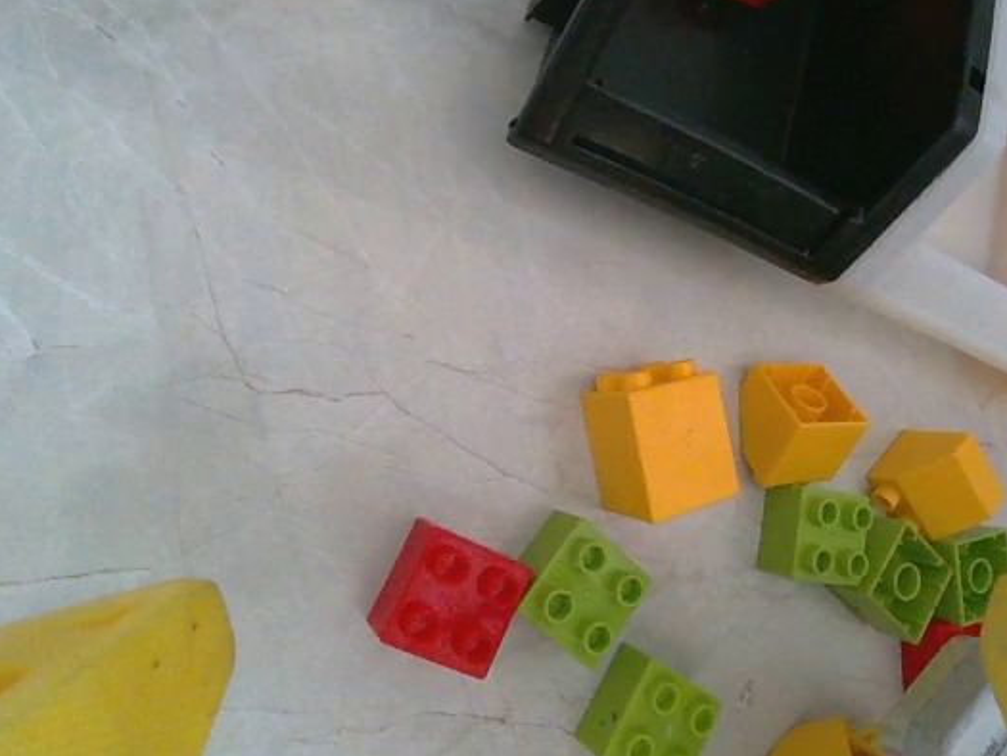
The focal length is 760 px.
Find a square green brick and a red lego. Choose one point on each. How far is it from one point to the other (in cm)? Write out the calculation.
Square green brick: pixel (651, 722), depth ~ 22.2 cm
Red lego: pixel (445, 607), depth ~ 19.7 cm
Offset in the image plane ~ 7.1 cm
Depth offset = 22.2 - 19.7 = 2.5 cm
Total distance = sqrt(offset in the image plane**2 + depth offset**2) = sqrt(7.1**2 + 2.5**2) = 7.5 cm
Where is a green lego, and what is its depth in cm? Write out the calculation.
Pixel: (812, 532)
Opposite edges: (761, 526), (866, 541)
Size in the image = sqrt((866 - 761)**2 + (541 - 526)**2) = 106 px
Actual size ~ 3.7 cm
Depth = focal length * actual size / size in the image = 760 * 3.7 / 106 = 26.5 cm
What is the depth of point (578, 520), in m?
0.219
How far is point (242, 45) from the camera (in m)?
0.204
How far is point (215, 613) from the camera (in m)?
0.092
